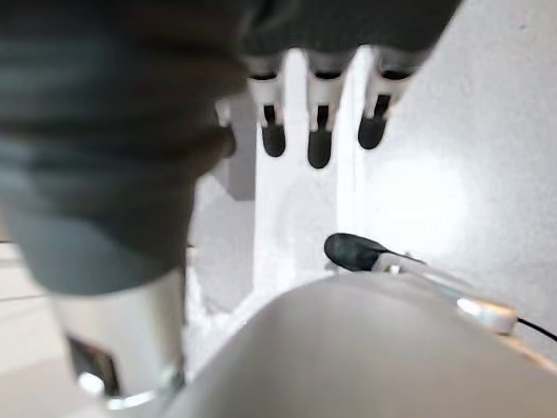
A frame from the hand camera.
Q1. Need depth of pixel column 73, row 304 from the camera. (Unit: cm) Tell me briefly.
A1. Pixel column 73, row 304 has a depth from the camera of 6.9cm.

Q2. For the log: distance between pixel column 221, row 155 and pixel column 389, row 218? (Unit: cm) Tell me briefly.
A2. The actual distance between pixel column 221, row 155 and pixel column 389, row 218 is close to 59.2cm.

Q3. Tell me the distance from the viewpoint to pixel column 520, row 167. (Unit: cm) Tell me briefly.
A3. From the lens, pixel column 520, row 167 is about 57.4cm away.

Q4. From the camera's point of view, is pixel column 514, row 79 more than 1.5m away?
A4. no

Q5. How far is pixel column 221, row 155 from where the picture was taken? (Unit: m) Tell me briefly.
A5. Relative to the camera, pixel column 221, row 155 sits at a depth of 0.069m.

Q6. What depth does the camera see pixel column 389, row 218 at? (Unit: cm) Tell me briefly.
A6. Pixel column 389, row 218 sits 62.0cm from the camera.

